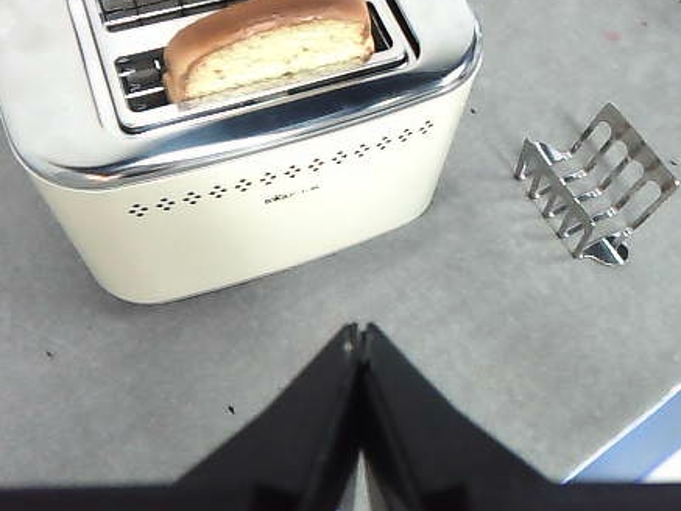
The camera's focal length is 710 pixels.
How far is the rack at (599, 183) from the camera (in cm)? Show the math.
True span ≈ 8.9 cm
Edges: (552, 223), (639, 134)
Span in the image = √((639 − 552)² + (223 − 134)²) = 124 px
Distance from the camera = focal length × true span / span in the image = 710 × 8.9 / 124 = 51.0 cm
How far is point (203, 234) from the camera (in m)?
0.39
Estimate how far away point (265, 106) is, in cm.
34.6
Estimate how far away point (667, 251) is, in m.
0.53
